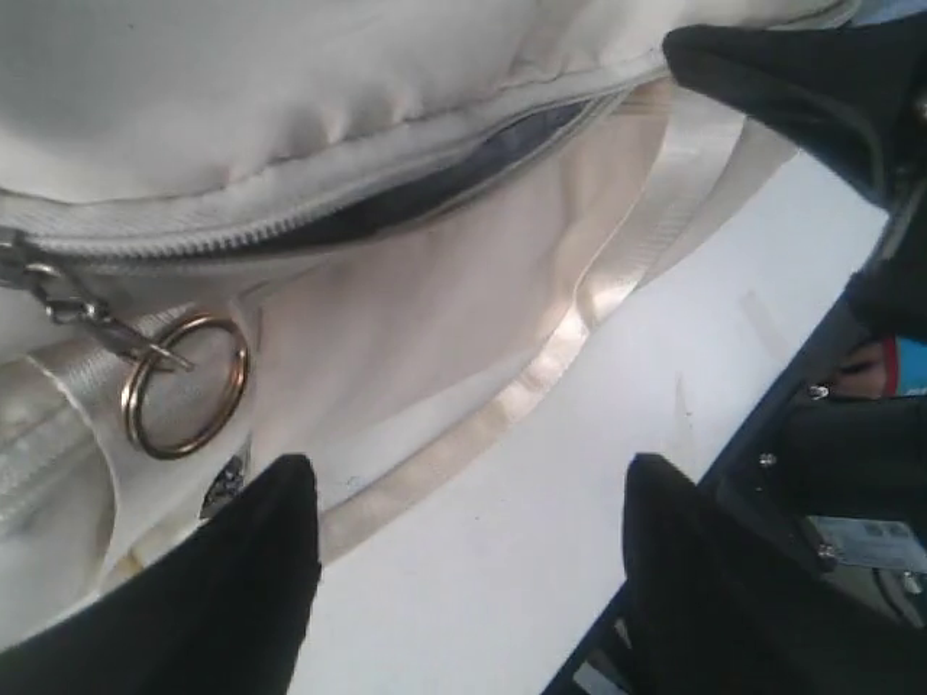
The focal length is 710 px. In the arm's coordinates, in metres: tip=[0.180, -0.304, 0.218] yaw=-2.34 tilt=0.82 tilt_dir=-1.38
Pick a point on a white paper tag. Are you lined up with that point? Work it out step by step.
White paper tag: pixel (877, 543)
Going straight down, the gripper lands at: (201, 514)
Error right in the image ≈ 0.360 m
Error up in the image ≈ -0.014 m
Image right, in the arm's axes = (cos(yaw), sin(yaw)) = (cos(-2.34), sin(-2.34)) = (-0.696, -0.718)
Image up, in the arm's axes = (-sin(yaw), cos(yaw)) = (0.718, -0.696)
Move = error right · image right + error up · image up = 0.360 · (-0.696, -0.718) + (-0.014) · (0.718, -0.696) = (-0.261, -0.249) m
Target = tip + move = (0.180, -0.304) + (-0.261, -0.249) = (-0.081, -0.553) m
Distance to move = √((-0.261)² + (-0.249)²) = 0.361 m
Lined up (within 0.02 m)? 0.361 ≥ 0.02, so no
